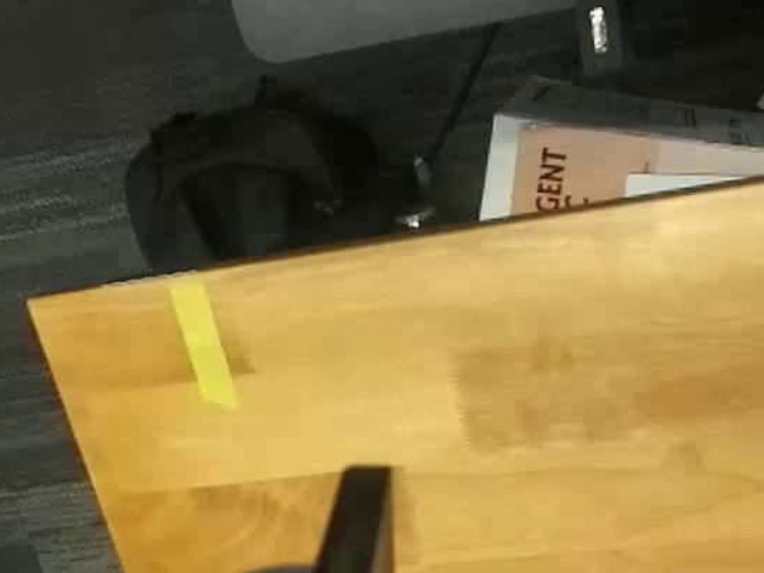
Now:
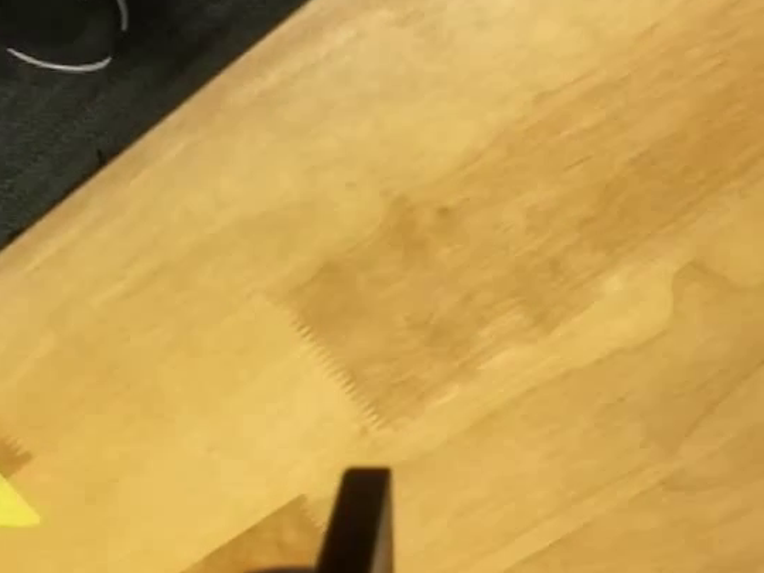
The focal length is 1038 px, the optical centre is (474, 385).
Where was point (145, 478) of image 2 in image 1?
[316, 414]
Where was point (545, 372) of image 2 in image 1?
[578, 463]
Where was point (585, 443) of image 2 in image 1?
[581, 510]
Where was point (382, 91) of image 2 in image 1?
[567, 280]
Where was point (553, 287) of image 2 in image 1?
[606, 422]
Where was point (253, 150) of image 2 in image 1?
[480, 275]
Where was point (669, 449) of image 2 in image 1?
[626, 534]
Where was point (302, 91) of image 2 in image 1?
[523, 258]
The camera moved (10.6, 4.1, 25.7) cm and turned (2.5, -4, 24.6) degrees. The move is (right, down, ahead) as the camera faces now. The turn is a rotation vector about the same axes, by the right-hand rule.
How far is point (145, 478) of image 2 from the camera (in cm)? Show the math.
Same point in image 1: (316, 414)
Lens distortion: small
With the camera's turn undone = (316, 414) rotated by (-2.5, 4, -24.6) degrees = (423, 505)
Shift in x = 423 - 145 = 278 px
Pixels from centre = 423 - 474 = -51 px
Depth = (focal length × move right - pixels from centre × move ahead) / shift = (1038 × 10.6 - (-51) × 25.7) / 278 = (11002.8 - (-1310.7)) / 278 = 12313.5 / 278 = 44.3 cm
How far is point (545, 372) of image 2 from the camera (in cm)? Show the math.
Same point in image 1: (578, 463)
Lens distortion: small
With the camera's turn undone = (578, 463) rotated by (-2.5, 4, -24.6) degrees = (683, 442)
Shift in x = 683 - 545 = 138 px
Pixels from centre = 683 - 474 = 209 px
Depth = (focal length × move right - pixels from centre × move ahead) / shift = (1038 × 10.6 - 209 × 25.7) / 138 = (11002.8 - 5371.3) / 138 = 5631.5 / 138 = 40.8 cm
